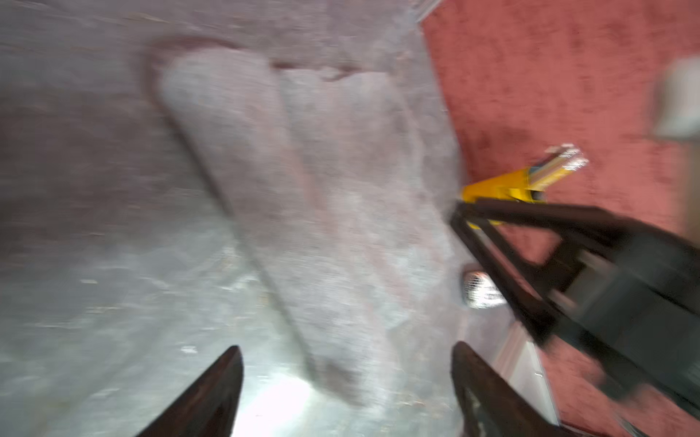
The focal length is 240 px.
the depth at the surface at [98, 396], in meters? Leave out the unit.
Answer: 0.157
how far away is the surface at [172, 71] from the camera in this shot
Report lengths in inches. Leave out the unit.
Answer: 6.7
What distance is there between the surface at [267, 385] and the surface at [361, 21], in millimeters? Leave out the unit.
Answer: 501
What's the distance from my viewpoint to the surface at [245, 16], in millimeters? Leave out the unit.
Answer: 278
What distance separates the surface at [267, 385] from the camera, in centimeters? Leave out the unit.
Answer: 21.9
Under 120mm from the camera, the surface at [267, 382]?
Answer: No
